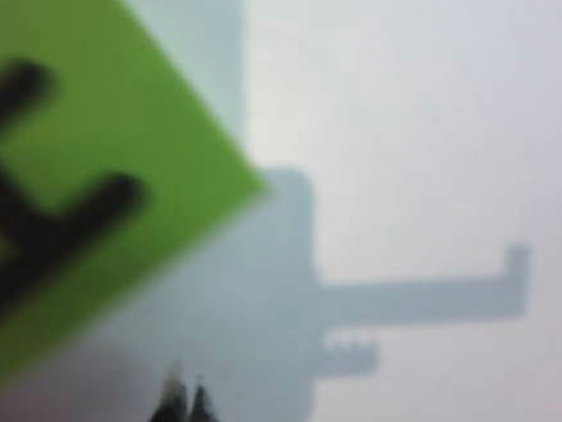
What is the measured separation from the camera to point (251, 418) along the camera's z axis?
147 mm

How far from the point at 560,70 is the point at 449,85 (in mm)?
26

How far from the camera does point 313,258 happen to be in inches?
5.52

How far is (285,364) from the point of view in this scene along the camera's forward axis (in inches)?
5.72

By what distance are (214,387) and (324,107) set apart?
7.1 cm

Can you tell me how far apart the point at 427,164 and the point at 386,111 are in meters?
0.016

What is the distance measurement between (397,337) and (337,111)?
58 mm

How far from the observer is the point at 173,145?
80 millimetres

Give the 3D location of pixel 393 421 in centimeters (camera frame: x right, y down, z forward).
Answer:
(2.8, 5.2, 15.4)

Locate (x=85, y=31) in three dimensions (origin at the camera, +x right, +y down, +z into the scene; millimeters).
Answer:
(-26, -24, 75)

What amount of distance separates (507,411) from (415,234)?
0.054 m

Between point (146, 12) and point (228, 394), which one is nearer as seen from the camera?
point (146, 12)

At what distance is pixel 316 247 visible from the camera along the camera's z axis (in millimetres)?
140

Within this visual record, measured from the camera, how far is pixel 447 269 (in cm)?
14.6

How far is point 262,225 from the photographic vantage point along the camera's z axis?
136mm

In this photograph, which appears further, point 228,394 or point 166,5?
point 228,394

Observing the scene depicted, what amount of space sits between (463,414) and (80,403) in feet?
0.312

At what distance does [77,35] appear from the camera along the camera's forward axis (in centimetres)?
7.5

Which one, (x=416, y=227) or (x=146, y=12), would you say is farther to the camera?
(x=416, y=227)

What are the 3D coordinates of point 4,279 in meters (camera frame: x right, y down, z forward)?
(-0.038, 0.009, 0.080)

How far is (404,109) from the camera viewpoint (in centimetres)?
13.5
